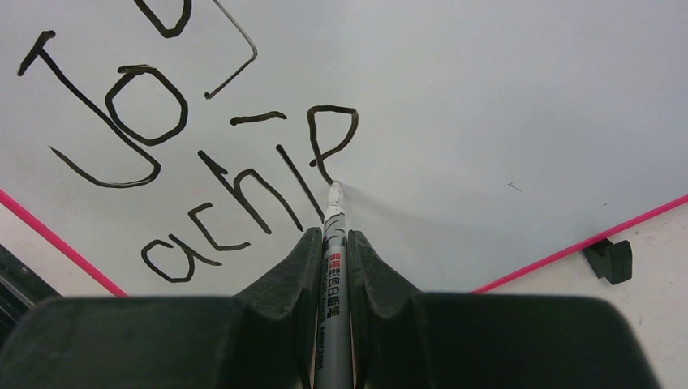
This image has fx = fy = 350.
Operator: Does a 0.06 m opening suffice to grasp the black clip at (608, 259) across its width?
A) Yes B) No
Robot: A)
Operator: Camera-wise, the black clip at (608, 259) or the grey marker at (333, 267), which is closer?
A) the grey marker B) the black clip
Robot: A)
